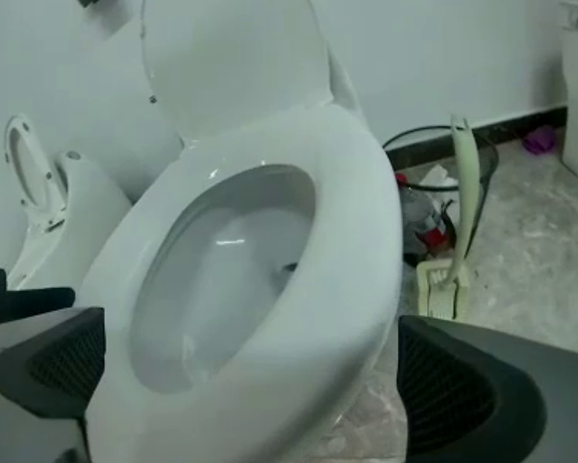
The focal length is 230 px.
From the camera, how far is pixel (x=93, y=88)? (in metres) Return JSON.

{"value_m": 0.603}

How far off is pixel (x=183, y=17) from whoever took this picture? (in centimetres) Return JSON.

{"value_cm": 29.8}

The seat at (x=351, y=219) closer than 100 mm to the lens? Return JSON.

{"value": false}

